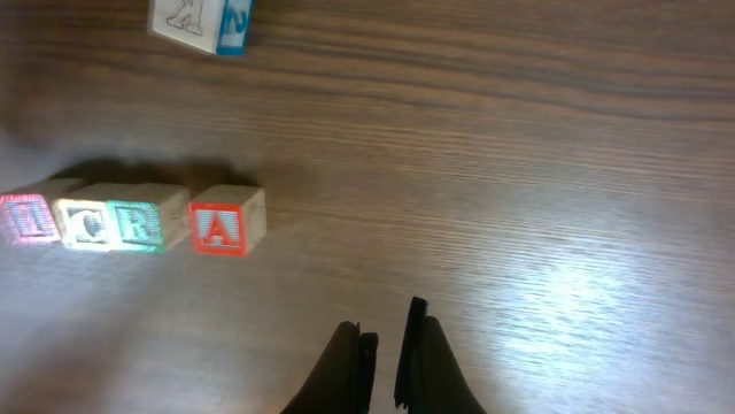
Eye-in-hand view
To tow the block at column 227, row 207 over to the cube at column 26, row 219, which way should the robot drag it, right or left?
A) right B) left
B
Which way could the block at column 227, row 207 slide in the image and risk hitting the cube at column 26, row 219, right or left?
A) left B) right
A
